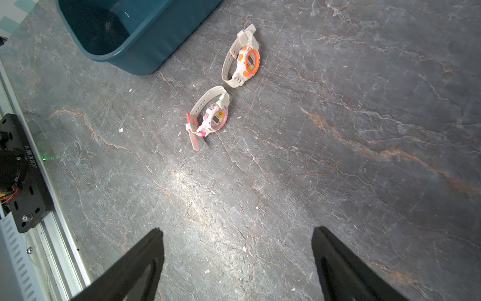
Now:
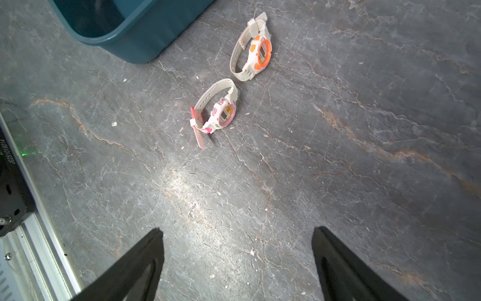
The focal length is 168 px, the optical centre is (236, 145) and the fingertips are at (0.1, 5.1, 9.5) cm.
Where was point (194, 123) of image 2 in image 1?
[189, 128]
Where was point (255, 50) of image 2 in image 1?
[243, 59]
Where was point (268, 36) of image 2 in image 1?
[257, 45]
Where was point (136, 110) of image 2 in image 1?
[139, 117]
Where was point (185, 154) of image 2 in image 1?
[182, 156]
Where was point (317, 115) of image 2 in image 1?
[303, 117]
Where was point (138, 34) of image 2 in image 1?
[140, 50]
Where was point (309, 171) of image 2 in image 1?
[297, 171]
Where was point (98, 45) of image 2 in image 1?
[107, 61]
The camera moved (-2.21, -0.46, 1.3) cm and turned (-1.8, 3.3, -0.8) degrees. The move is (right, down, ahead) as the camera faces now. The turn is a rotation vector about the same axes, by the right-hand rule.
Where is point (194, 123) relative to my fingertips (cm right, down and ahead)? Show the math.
Match in image 1: (189, 128)
Lens distortion: small
With the camera's turn undone = (189, 128) rotated by (1.8, -3.3, 0.8) degrees = (178, 122)
Shift in x = 178 - 194 = -16 px
Pixels from centre = 178 - 236 = -58 px
Depth = (focal length · move right - pixels from centre · move ahead) / shift = (168 · (-2.21) - (-58) · 1.3) / (-16) = (-371.28 - (-75.4)) / (-16) = -295.88 / (-16) = 18.5 cm
Right of the camera ≈ -4.7 cm
Down from the camera ≈ -2.2 cm
From the fingertips = (right, down, depth) - fingertips = (-4.7, -2.2, 18.5) - (0.1, 5.1, 9.5) = (-4.8, -7.3, 9.0) cm
Between the fingers? no
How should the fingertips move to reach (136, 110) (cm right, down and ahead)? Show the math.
Match in image 1: (139, 117)
Lens distortion: small, but non-square pixels can throw off triangulation
Depth ≈ 22.9 cm
Right of the camera ≈ -13.7 cm
Down from the camera ≈ -4.5 cm
From the fingertips = (right, down, depth) - fingertips = (-13.7, -4.5, 22.9) - (0.1, 5.1, 9.5) = (-13.8, -9.6, 13.4) cm
Between the fingers? no
